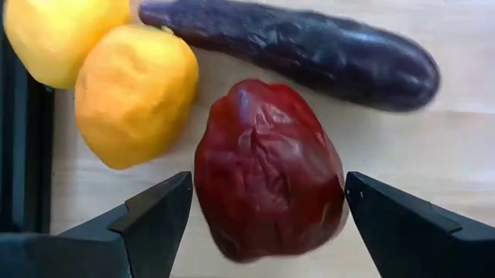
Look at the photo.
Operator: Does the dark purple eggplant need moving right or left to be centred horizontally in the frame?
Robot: Left
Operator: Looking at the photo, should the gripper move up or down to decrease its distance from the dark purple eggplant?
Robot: Up
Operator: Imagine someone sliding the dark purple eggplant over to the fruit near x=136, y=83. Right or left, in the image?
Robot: Left
